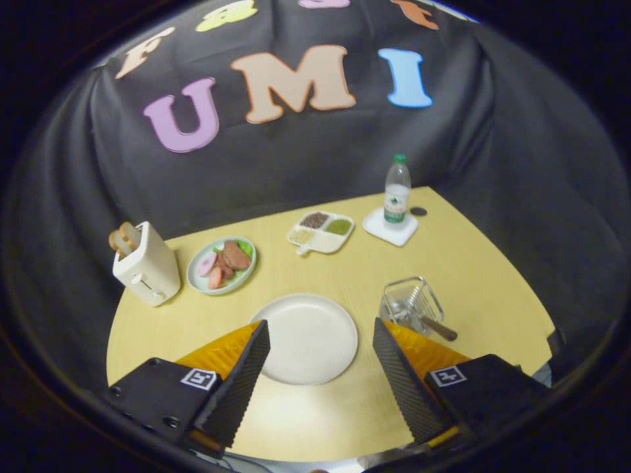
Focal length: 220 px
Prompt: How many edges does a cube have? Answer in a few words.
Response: 12 edges

Prompt: how far away is the cream toaster located at [146, 266] from the camera in this shot
Response: Depth: 371mm.

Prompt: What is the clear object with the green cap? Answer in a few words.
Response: A plastic bottle

Prompt: How far is the round white plate located at [311, 338] from the cream toaster located at [146, 266]?
Response: 399mm or so.

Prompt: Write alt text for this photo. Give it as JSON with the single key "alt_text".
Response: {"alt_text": "An open gripper over a pale yellow table set with plates, food, a toaster and a bottle, with colourful letters on a dark cloth behind."}

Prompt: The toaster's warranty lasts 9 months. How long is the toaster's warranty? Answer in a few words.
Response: 9 months

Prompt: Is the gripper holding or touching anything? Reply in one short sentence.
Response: No, the gripper is open and isn't holding or touching anything.

